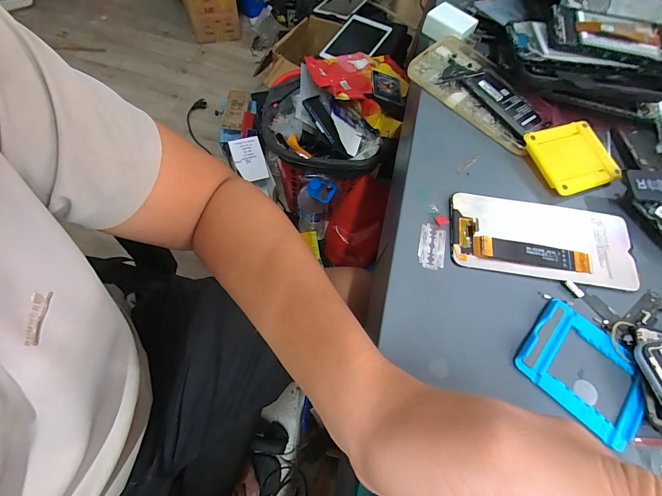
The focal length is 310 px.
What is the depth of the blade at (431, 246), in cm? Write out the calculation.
Edge pixels: (434, 224), (429, 269)
True span ≈ 3.8 cm
Span in the image = √((434 - 429)² + (269 - 224)²) = 45 px
Depth = focal length · true span / span in the image = 310 · 3.8 / 45 = 26.2 cm
